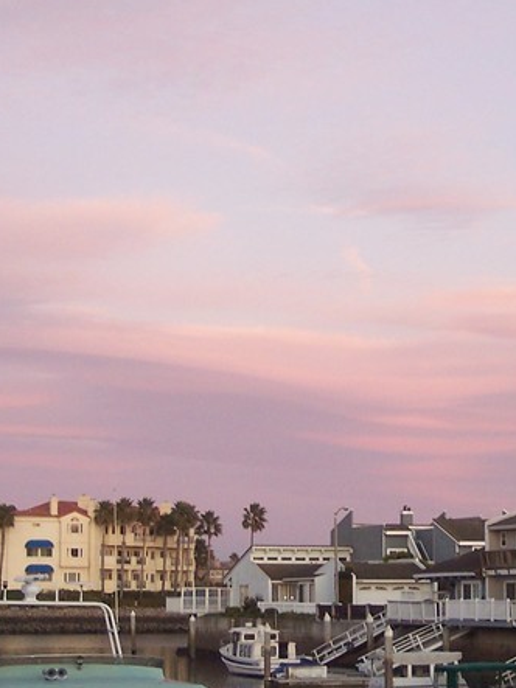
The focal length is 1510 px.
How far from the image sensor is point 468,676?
61970 mm

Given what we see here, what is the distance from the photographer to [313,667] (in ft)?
250

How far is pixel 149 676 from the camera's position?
19.6 m

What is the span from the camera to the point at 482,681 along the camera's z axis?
6139 centimetres
